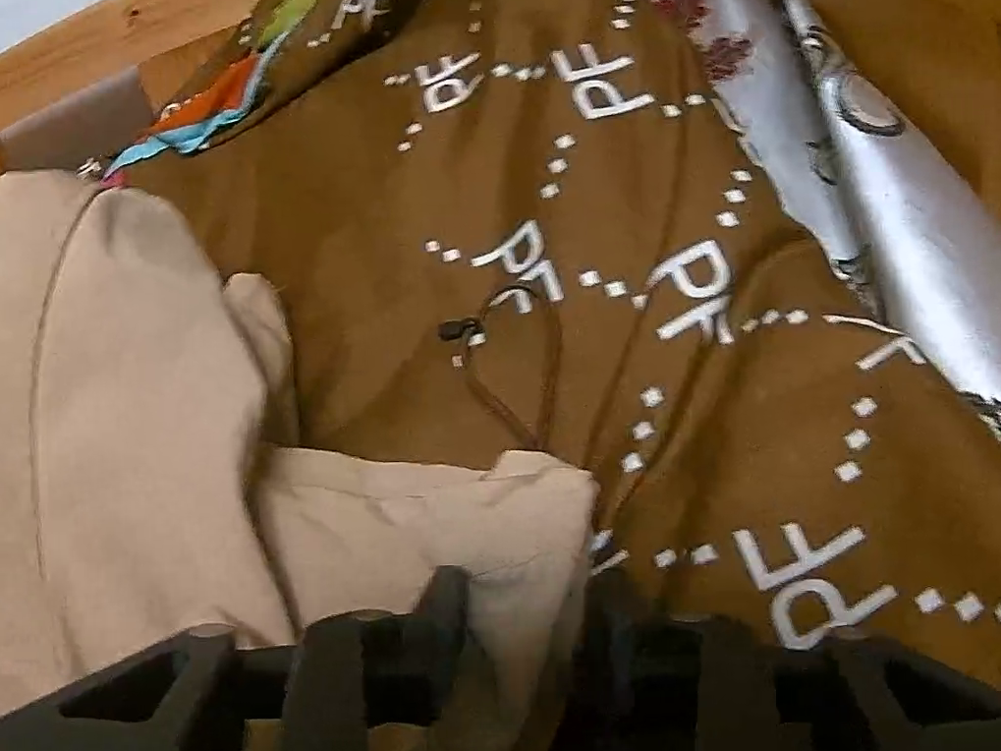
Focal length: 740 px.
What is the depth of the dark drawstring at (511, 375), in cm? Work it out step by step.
Actual size ≈ 3.0 cm
Endpoints: (476, 397), (561, 346)
Size in pixels = sqrt((561 - 476)^2 + (397 - 346)^2) = 99 px
Distance = focal length * actual size / size in pixels = 740 * 3.0 / 99 = 22.4 cm
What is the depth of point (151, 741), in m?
0.06
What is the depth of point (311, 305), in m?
0.27
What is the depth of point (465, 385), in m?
0.23
